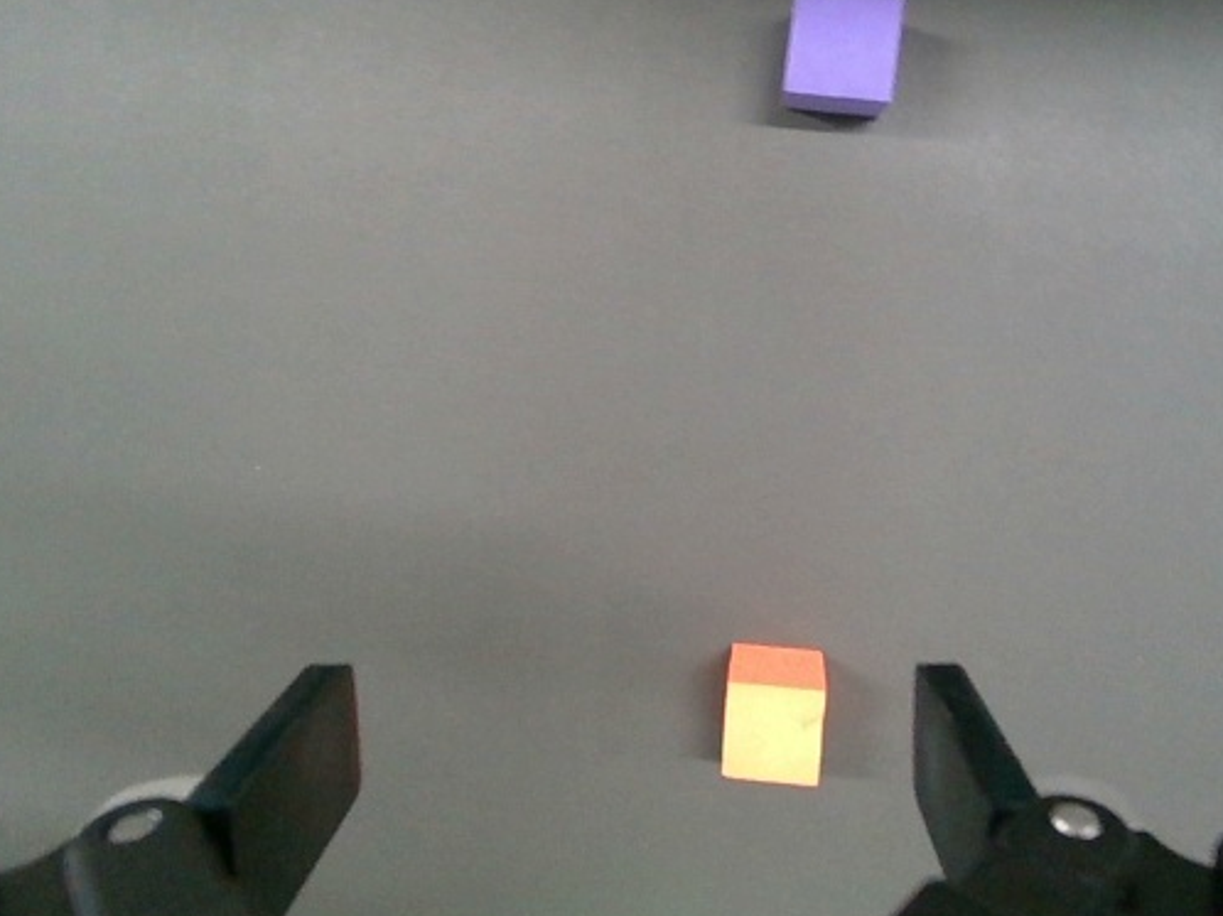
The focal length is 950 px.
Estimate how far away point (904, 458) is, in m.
0.617
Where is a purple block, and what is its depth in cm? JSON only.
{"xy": [846, 38], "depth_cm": 53.8}
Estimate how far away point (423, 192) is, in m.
0.632
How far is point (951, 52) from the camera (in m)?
0.589
